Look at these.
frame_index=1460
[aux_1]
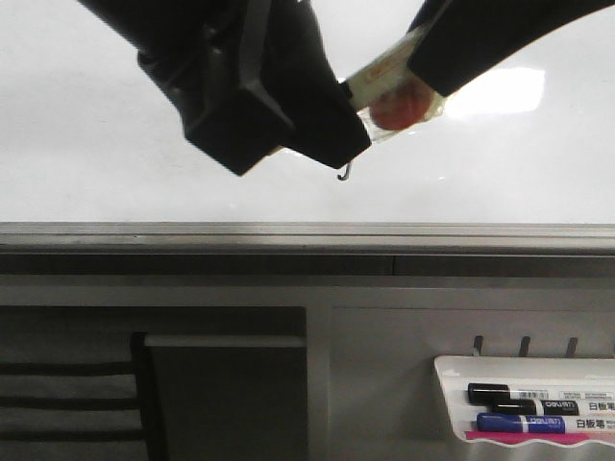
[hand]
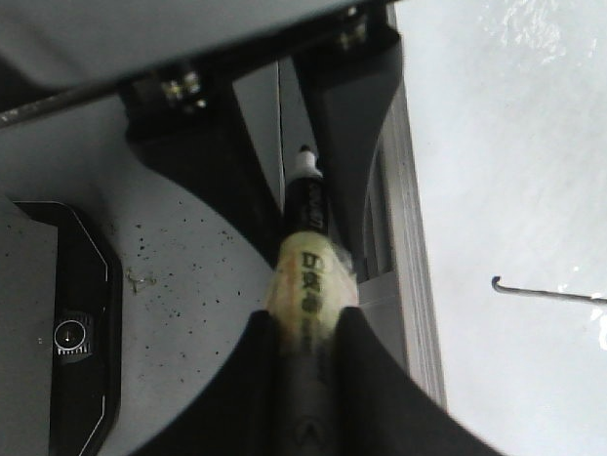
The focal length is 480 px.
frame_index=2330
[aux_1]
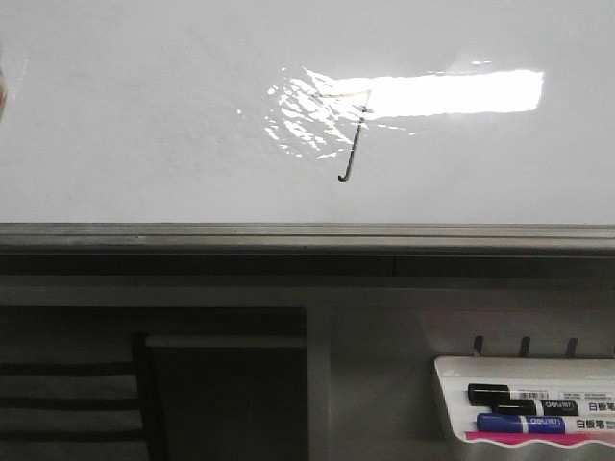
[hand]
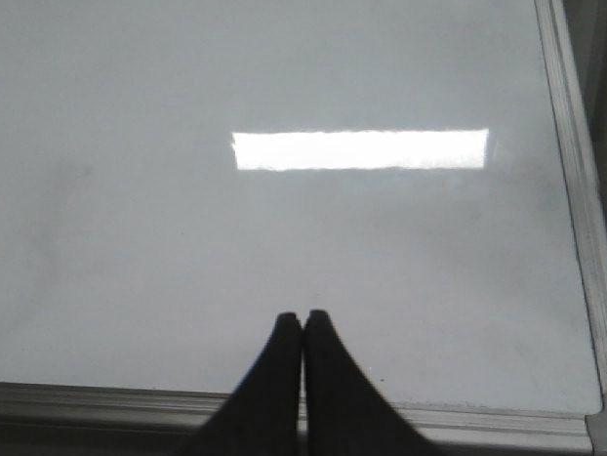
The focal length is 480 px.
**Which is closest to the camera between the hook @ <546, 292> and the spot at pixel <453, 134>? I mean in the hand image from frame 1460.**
the hook @ <546, 292>

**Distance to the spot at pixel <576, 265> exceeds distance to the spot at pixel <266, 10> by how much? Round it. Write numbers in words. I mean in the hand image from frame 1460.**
six inches

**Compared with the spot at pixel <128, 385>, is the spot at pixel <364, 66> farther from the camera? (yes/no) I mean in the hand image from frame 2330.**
yes

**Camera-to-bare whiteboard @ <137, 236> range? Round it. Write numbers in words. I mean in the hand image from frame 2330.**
twelve inches

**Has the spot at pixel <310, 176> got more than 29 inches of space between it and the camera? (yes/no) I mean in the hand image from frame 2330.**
no

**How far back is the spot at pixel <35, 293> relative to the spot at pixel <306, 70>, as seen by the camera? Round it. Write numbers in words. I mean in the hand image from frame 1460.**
twenty-five inches

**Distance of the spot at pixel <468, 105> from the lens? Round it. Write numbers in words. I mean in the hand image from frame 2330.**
twelve inches

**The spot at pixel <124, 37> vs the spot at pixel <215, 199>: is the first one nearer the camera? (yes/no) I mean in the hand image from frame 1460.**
yes

